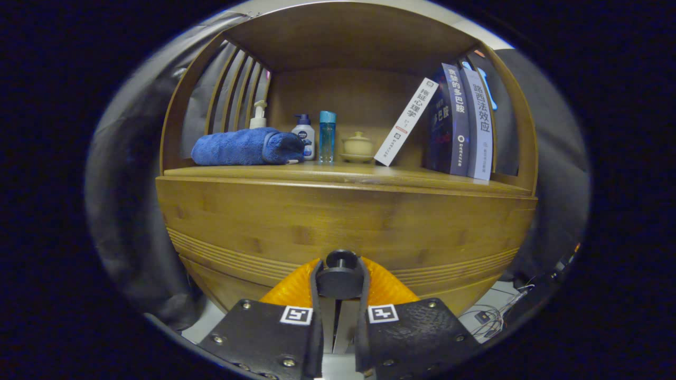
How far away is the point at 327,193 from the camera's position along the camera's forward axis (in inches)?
5.73

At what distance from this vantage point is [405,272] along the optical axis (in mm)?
157

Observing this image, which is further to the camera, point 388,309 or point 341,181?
point 341,181

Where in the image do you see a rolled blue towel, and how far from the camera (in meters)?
(247, 147), 0.191 meters

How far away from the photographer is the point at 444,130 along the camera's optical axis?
0.26m

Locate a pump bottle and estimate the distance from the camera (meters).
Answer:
(258, 116), 0.359 meters

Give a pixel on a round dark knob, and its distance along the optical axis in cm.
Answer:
(339,274), 11.4 cm

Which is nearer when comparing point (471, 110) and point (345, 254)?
point (345, 254)

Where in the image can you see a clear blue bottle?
(327, 136)

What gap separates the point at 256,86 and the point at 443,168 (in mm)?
520

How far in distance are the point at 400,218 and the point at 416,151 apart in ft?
1.20

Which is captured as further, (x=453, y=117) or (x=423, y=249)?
(x=453, y=117)

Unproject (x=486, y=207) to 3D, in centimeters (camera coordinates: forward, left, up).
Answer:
(14.1, -15.8, -1.3)

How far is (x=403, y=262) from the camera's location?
0.15 metres

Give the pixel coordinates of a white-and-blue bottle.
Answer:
[304,136]

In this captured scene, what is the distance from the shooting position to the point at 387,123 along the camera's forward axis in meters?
0.44

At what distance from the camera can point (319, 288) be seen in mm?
111

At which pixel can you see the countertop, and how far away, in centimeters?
(338,173), 14.8 centimeters

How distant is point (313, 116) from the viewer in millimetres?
442

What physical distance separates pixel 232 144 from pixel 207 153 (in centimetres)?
5.5

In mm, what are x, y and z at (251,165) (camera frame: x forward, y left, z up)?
(194, 116, 45)

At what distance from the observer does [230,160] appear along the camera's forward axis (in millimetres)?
198

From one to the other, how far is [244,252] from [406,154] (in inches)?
17.70
